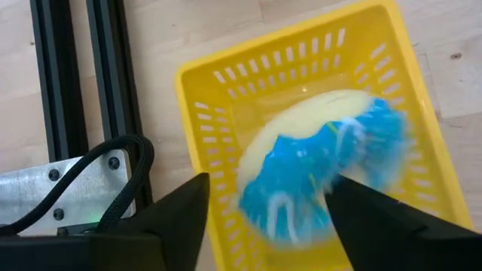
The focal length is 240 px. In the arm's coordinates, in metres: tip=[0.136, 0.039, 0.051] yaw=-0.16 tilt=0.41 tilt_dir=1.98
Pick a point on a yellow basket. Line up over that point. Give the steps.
Yellow basket: at (347, 48)
Going straight down, the gripper lands at: (265, 180)
Gap right in the picture ≈ 0.043 m
Gap up in the picture ≈ 0.073 m
Picture right, in the arm's axes = (cos(yaw), sin(yaw)) = (cos(-0.16), sin(-0.16)) = (0.987, -0.159)
Picture up, in the arm's axes = (-sin(yaw), cos(yaw)) = (0.159, 0.987)
Move = gap right × picture right + gap up × picture up = 0.043 × (0.987, -0.159) + 0.073 × (0.159, 0.987) = (0.054, 0.065) m
New position = tip + move = (0.136, 0.039) + (0.054, 0.065) = (0.190, 0.104) m
Length of the move = √(0.054² + 0.065²) = 0.085 m
Already lined up (within 0.02 m)? 0.085 ≥ 0.02, so no
